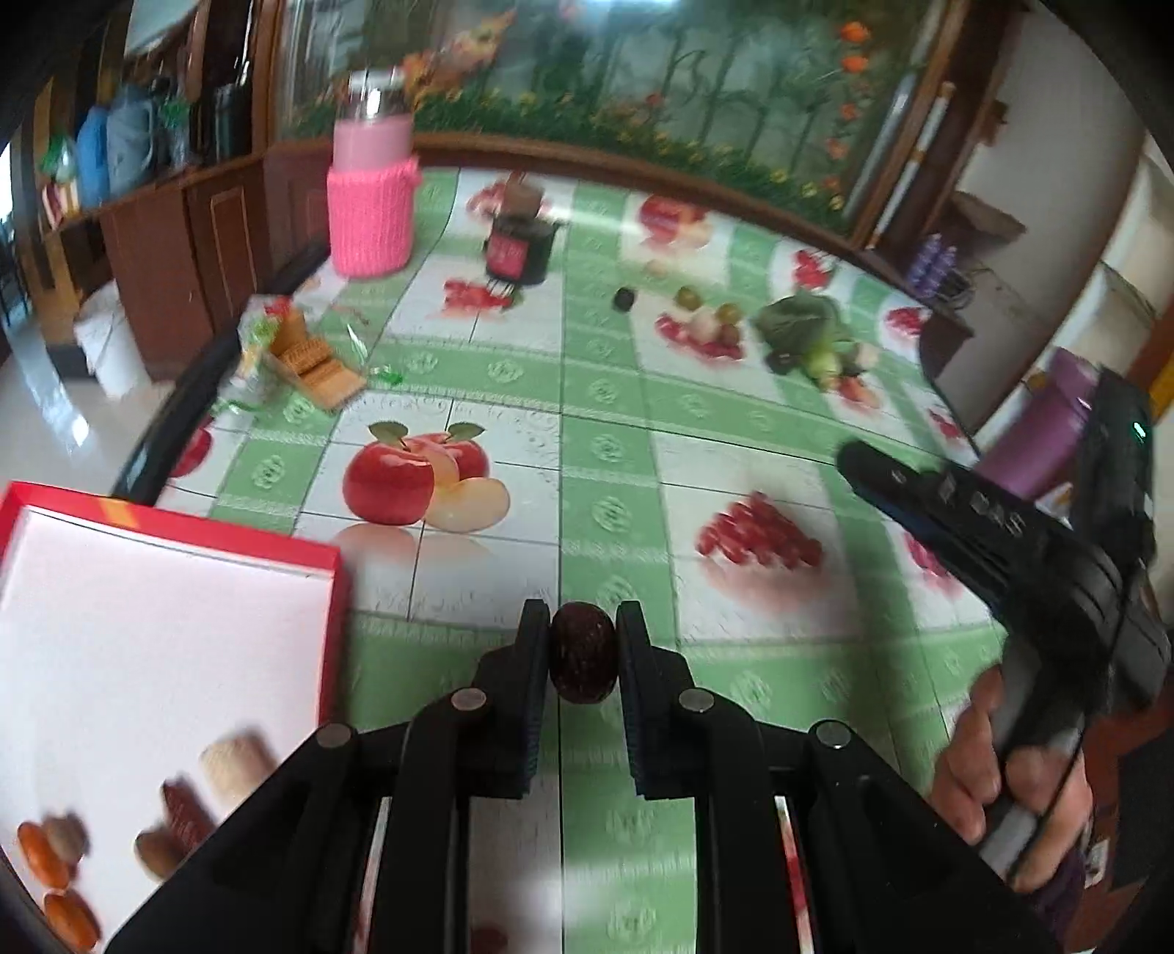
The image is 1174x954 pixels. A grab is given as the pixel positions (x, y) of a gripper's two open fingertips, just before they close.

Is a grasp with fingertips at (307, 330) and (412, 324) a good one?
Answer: No

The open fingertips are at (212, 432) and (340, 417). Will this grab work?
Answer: No

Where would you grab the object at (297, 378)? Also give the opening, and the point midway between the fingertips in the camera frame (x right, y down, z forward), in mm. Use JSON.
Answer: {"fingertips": [[236, 367], [341, 354]], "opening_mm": 79, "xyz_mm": [-192, -89, 239]}

